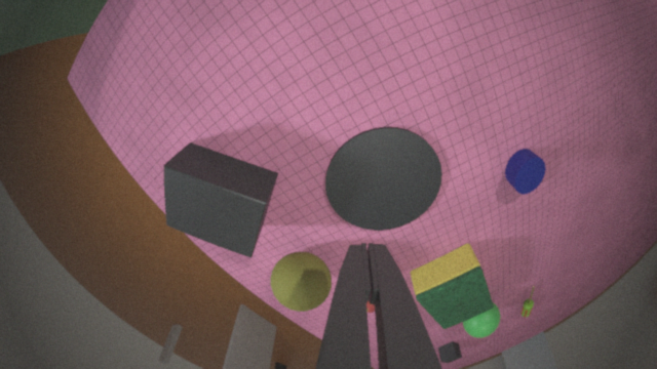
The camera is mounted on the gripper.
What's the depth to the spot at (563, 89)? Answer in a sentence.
From the viewpoint of this photo, the spot at (563, 89) is 13 cm away.

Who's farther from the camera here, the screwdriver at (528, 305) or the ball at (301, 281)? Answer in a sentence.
Of the two, the screwdriver at (528, 305) and the ball at (301, 281), the farther is the screwdriver.

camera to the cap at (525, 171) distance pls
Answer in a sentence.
The cap at (525, 171) lies at roughly 16 cm from the camera.

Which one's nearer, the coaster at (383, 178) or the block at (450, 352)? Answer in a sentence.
Looking at the coaster at (383, 178) and the block at (450, 352), the camera sits closer to the coaster.

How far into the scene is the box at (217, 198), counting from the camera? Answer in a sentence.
The camera sees the box at (217, 198) at a depth of 15 cm.

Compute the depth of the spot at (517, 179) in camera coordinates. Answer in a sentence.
The spot at (517, 179) sits 16 cm from the camera.

